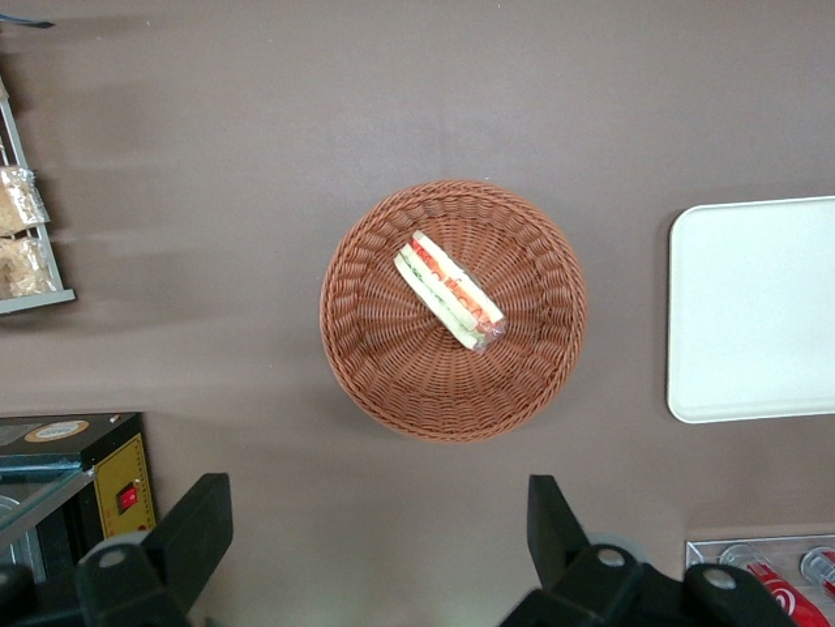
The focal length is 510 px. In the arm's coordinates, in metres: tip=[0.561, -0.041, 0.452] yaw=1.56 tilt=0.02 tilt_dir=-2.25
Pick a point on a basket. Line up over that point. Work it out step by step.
Basket: at (401, 366)
Going straight down, the gripper lands at: (414, 307)
Gap right in the picture: about -0.016 m
Gap up in the picture: about -0.072 m
Picture right, in the arm's axes = (cos(yaw), sin(yaw)) = (cos(1.56), sin(1.56)) = (0.011, 1.000)
Picture up, in the arm's axes = (-sin(yaw), cos(yaw)) = (-1.000, 0.011)
Move = gap right * picture right + gap up * picture up = -0.016 * (0.011, 1.000) + (-0.072) * (-1.000, 0.011) = (0.072, -0.017) m
Goal = tip + move = (0.561, -0.041) + (0.072, -0.017) = (0.633, -0.058) m
Distance to move = sqrt(0.072^2 + (-0.017)^2) = 0.074 m
Lined up before the move (within 0.02 m)? 0.074 >= 0.02, so no
